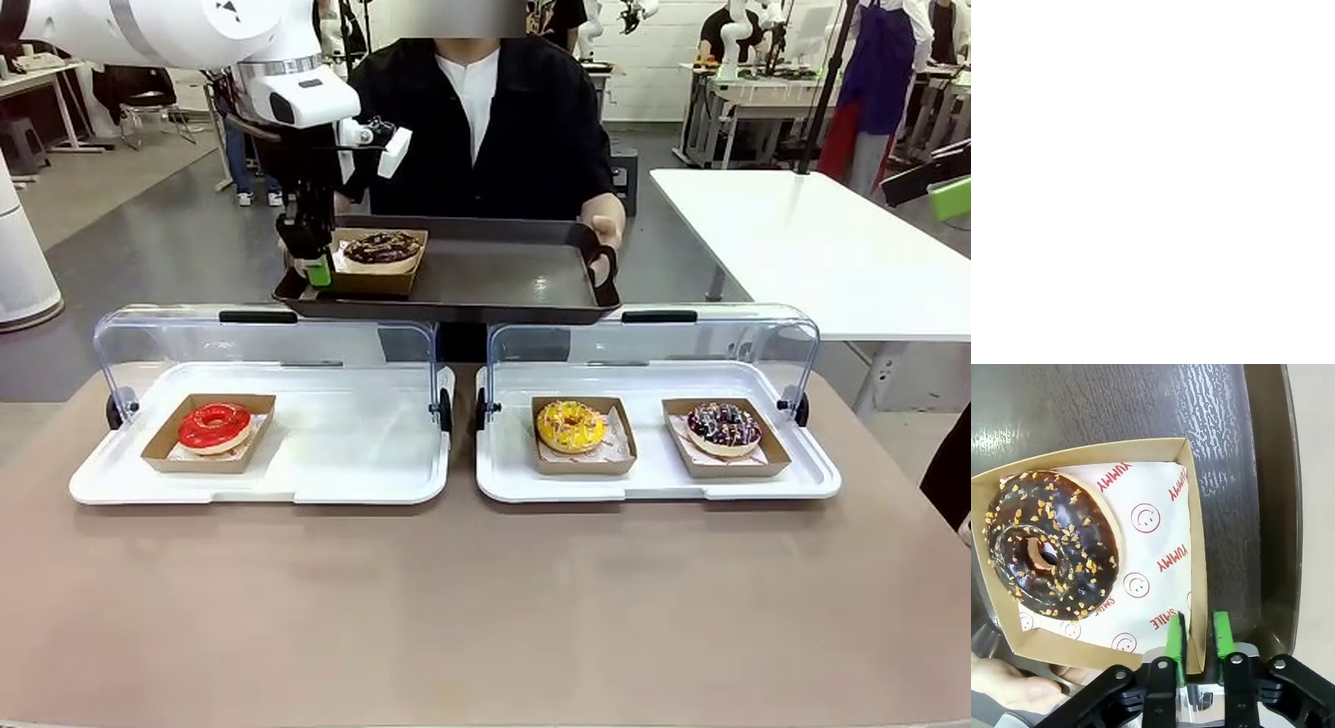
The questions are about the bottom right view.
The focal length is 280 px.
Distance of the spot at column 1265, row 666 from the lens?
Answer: approximately 9.0 centimeters
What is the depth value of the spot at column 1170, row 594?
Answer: approximately 15.5 centimeters
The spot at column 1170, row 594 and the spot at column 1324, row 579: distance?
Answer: approximately 35.2 centimeters
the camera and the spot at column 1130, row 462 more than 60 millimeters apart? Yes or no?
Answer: yes
